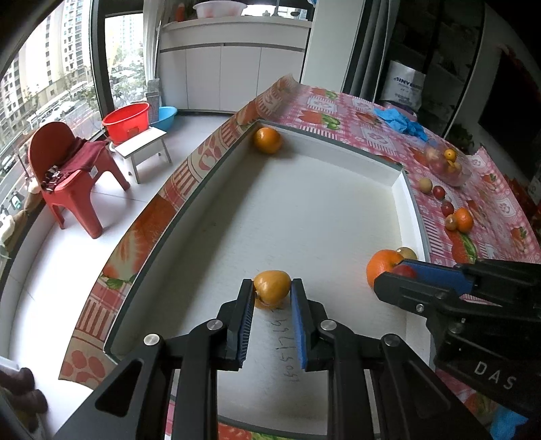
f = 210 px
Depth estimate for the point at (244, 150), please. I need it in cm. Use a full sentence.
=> The distance between the lens and the point at (244, 150) is 23.5cm.
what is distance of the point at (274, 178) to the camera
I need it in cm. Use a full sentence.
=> The point at (274, 178) sits 22.9cm from the camera.
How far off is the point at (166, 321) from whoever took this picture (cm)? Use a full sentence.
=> The point at (166, 321) has a depth from the camera of 12.4cm.
